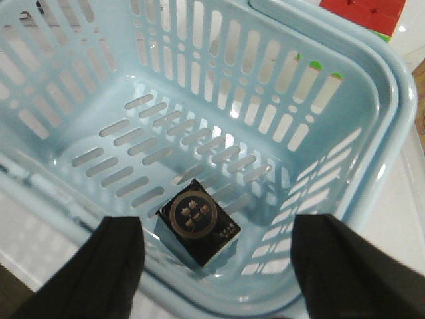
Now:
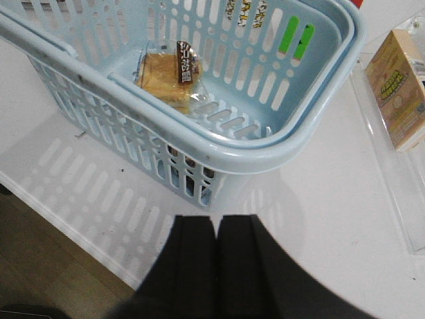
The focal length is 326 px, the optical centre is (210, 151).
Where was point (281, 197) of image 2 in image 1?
hidden
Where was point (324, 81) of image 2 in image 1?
[358, 193]
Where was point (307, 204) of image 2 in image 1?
hidden
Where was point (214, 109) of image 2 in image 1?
[220, 145]
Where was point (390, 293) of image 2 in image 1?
out of view
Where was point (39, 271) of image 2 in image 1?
hidden
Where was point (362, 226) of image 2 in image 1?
hidden
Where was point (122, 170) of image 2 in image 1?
hidden
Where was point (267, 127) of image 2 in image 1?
[283, 168]
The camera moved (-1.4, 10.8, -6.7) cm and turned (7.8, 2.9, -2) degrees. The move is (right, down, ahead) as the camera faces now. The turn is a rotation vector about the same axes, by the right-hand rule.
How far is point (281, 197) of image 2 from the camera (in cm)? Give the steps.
Same point in image 1: hidden, so can't triangulate
Depth ~ 40.8 cm
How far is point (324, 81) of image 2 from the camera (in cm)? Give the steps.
Same point in image 1: (358, 193)
Lens distortion: small
Corrected for the turn = (358, 193) rotated by (-7.8, -2.9, 2) degrees = (340, 243)
Shift in y = 243 - 81 = 162 px
Pixels from centre = 243 - 151 = 92 px
Depth = (focal length * move down - pixels from centre * move ahead) / shift = (326 * 10.8 - 92 * (-6.7)) / 162 = (3520.8 - (-616.4)) / 162 = 4137.2 / 162 = 25.5 cm
